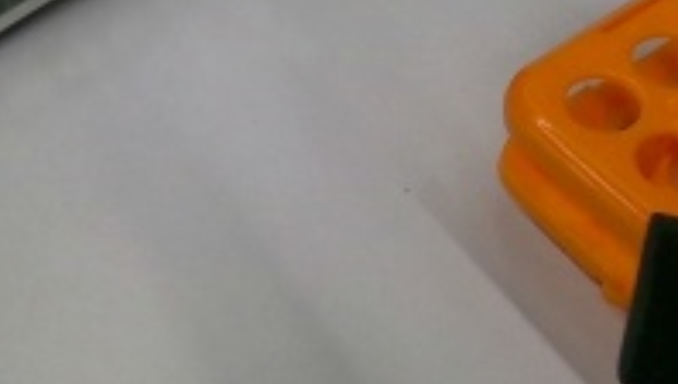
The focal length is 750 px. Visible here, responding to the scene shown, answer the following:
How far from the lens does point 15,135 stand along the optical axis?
26.7 centimetres

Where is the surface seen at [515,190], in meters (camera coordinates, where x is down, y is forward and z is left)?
(-0.001, 0.229, -0.049)

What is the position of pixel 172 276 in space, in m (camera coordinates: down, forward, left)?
(0.027, 0.235, 0.054)

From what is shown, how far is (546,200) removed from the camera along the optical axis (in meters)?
0.22

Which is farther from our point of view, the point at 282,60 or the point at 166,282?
the point at 282,60

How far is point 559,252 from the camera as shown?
0.24 metres

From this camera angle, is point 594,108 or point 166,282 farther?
point 166,282

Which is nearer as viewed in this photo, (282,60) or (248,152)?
(248,152)

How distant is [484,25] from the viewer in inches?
11.23

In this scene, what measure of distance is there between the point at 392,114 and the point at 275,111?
4.1 cm

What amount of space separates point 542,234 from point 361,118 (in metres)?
0.07

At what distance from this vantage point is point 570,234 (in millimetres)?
218

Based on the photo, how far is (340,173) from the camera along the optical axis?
0.832 feet

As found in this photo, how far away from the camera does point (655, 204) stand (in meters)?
0.19

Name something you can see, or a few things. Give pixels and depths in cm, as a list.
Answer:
- orange rack (662,132): 20.0 cm

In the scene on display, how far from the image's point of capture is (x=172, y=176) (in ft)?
0.84

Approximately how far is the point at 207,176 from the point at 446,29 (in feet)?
0.34
